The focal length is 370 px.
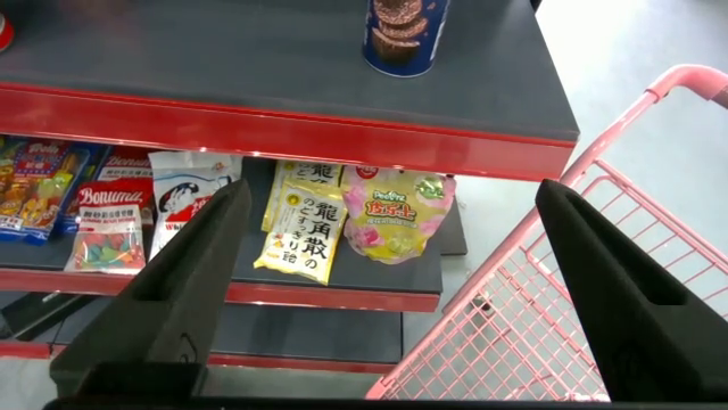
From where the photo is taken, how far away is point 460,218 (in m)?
1.33

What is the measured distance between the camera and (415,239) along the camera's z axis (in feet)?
2.06

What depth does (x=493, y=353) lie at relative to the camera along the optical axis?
111.0cm

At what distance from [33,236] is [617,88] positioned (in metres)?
2.46

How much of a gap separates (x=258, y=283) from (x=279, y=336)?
0.40 m

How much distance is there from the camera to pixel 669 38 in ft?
7.48

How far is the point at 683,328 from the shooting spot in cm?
7.2

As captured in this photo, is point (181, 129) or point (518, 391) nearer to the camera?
point (181, 129)

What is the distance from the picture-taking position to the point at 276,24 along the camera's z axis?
1.136 feet

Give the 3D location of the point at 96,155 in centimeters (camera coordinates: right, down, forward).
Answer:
(-50.8, -9.7, 71.2)

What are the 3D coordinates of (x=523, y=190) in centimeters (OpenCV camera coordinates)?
(64.6, -6.3, 149.8)

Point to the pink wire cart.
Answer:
(679, 78)

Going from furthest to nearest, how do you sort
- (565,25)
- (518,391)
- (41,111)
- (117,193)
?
(565,25), (518,391), (117,193), (41,111)

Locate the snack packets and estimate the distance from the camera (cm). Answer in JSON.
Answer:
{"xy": [304, 222], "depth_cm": 67.7}

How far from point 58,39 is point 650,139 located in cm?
219.9

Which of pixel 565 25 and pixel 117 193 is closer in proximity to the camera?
pixel 117 193

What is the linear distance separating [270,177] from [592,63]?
2122 mm

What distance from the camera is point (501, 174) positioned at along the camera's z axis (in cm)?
32.2

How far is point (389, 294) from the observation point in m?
0.65
